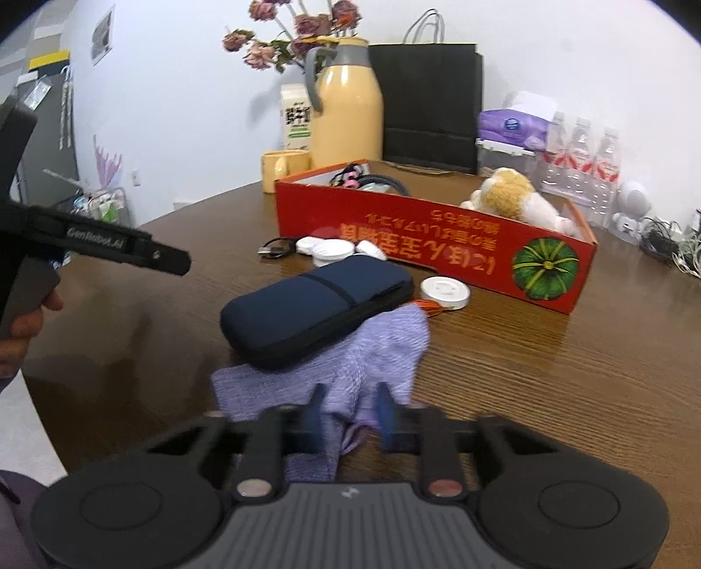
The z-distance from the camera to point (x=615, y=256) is 39.5 cm.
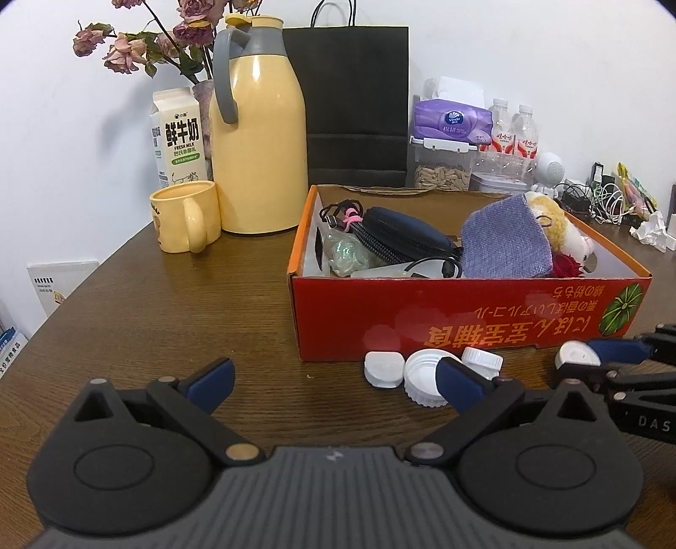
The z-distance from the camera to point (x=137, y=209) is 65.5 cm.
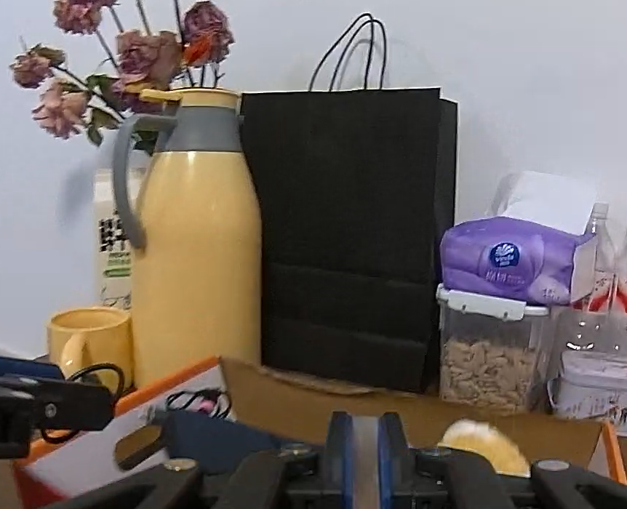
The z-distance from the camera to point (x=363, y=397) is 41.0 cm.
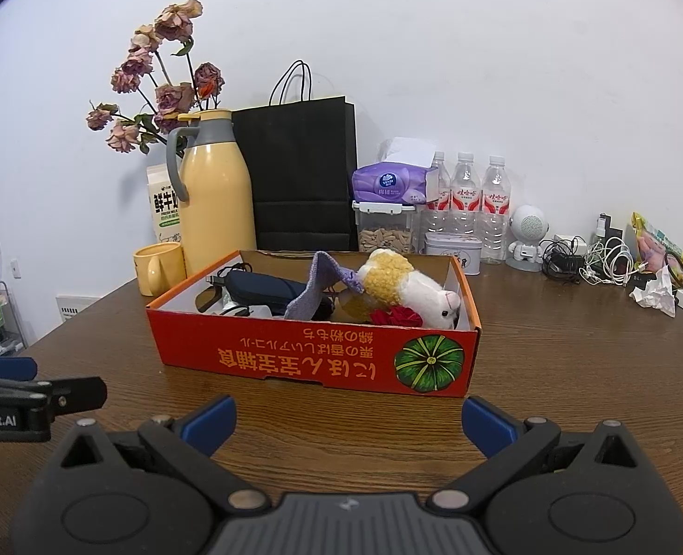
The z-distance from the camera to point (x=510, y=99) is 60.2 cm.
